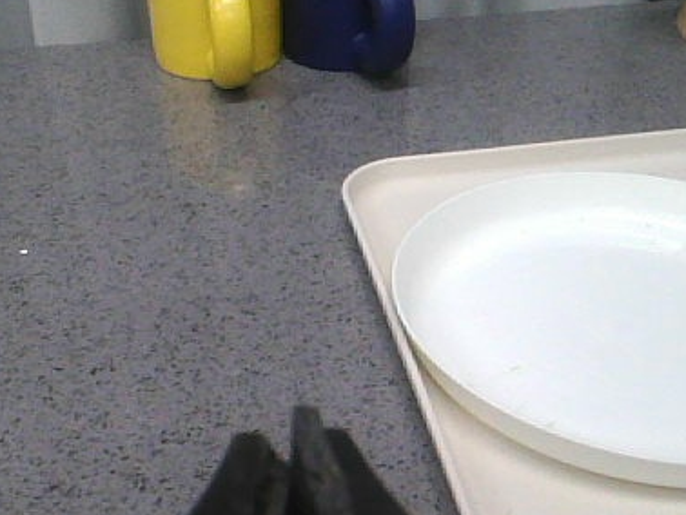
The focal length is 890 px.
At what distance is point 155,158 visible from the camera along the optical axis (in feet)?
1.593

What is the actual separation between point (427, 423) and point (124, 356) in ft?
0.404

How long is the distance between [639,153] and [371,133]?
14.3 cm

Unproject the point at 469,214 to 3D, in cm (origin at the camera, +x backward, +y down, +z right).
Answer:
(-41.0, -1.9, 5.7)

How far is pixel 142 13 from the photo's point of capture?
25.55 inches

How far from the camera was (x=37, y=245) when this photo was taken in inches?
16.17

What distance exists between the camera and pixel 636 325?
0.357 m

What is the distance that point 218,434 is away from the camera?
0.308 m

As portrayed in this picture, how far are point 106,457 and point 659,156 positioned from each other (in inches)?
12.86

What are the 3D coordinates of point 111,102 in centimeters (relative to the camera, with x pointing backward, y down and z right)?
(-55.2, -9.7, -14.4)

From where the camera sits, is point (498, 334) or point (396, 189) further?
point (396, 189)

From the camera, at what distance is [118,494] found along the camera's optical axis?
285 mm

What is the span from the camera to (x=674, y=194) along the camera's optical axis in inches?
16.61

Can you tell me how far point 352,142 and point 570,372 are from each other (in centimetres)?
21.4

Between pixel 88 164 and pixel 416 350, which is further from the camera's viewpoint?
pixel 88 164

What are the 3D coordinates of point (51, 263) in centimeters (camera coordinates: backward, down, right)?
(-39.8, 0.3, -13.2)

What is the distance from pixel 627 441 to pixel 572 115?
10.60 inches

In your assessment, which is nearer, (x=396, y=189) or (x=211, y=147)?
(x=396, y=189)

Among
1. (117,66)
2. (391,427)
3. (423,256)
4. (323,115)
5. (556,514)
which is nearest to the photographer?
(556,514)

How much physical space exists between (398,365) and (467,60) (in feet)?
1.053

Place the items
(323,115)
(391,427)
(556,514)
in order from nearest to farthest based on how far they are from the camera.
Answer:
(556,514) → (391,427) → (323,115)

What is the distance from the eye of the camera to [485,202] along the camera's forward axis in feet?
1.366

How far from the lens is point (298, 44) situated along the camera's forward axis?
59.3cm
